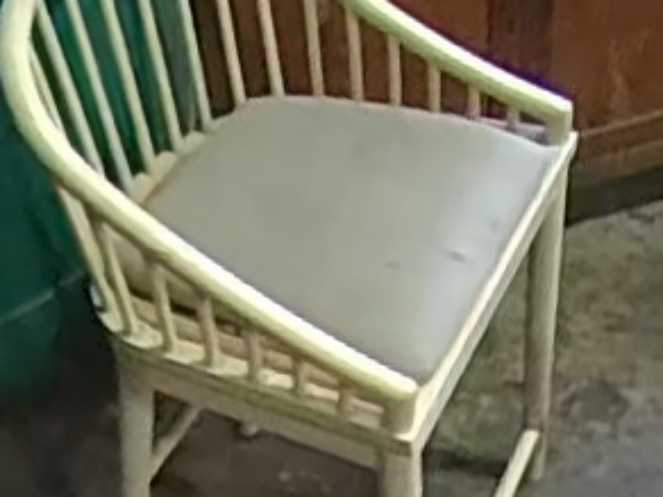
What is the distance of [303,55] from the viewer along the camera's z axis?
145.1 centimetres

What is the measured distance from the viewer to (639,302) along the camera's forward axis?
6.919 ft

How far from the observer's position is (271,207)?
60.48 inches

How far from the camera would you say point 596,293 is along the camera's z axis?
213.2 centimetres

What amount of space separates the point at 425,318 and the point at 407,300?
0.034m

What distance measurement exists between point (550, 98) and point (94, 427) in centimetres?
70.3

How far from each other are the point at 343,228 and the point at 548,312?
0.373 m

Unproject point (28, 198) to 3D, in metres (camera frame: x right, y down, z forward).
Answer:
(-0.322, -0.053, 1.472)

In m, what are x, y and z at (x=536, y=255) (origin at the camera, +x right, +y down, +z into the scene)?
(0.246, 0.008, 1.625)

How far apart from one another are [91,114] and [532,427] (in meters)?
0.811

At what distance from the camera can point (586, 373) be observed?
2009 millimetres

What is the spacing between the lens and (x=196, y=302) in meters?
1.230

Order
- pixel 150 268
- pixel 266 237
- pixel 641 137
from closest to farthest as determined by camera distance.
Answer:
pixel 150 268
pixel 266 237
pixel 641 137

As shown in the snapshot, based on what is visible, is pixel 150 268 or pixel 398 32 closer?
pixel 150 268

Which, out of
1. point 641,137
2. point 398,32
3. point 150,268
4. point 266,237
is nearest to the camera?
point 150,268

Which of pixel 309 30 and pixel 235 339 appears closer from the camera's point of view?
pixel 235 339

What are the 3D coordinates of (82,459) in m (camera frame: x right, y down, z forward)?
(-0.315, 0.268, 1.737)

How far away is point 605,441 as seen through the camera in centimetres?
191.7

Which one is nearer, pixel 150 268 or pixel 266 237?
pixel 150 268

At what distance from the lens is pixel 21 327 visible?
1.576 metres

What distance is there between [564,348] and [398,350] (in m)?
0.476

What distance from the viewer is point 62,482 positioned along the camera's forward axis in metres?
1.738

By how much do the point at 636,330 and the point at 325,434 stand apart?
37.73 inches
